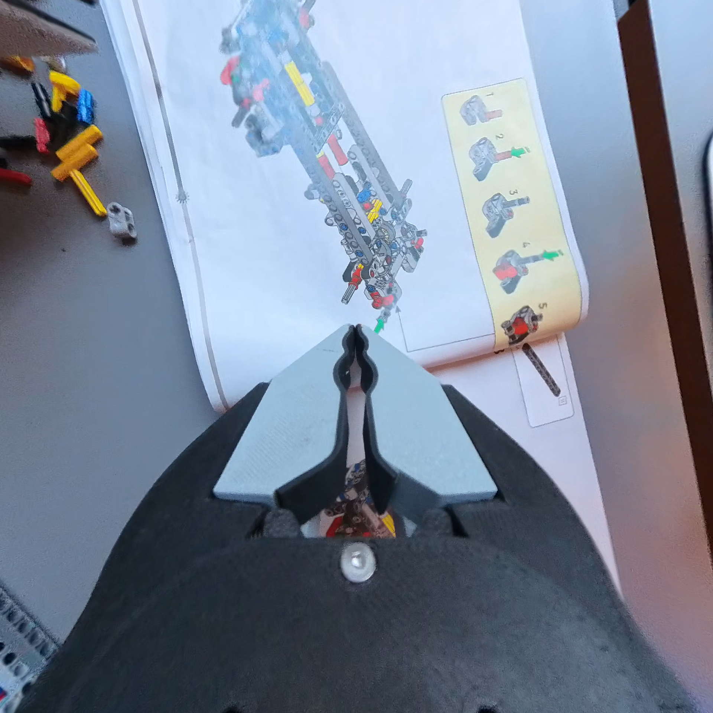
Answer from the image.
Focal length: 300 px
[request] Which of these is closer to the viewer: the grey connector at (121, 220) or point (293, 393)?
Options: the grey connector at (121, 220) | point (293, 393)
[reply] point (293, 393)
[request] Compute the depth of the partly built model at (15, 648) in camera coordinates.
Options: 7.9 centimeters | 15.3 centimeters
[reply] 15.3 centimeters
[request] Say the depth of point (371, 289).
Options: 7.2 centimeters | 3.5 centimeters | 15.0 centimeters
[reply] 15.0 centimeters
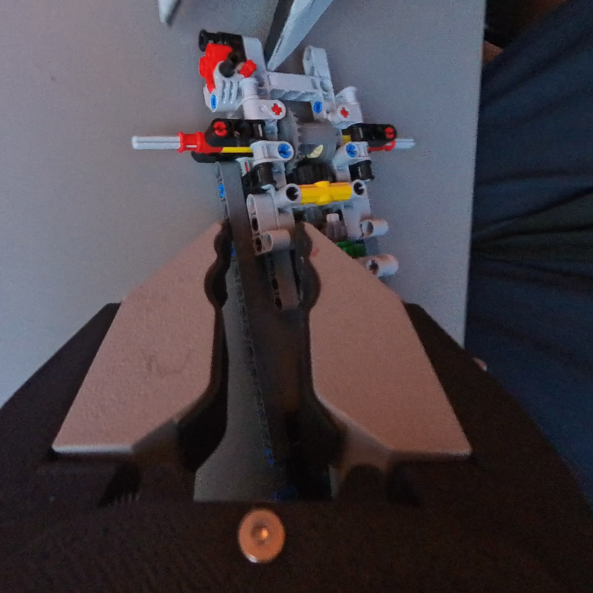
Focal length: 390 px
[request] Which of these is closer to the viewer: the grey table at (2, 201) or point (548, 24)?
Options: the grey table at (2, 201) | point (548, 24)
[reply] the grey table at (2, 201)
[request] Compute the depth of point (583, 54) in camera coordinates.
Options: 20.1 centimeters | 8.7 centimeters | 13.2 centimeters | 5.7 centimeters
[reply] 20.1 centimeters
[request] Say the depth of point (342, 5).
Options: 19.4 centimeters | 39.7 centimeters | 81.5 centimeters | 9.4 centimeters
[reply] 19.4 centimeters
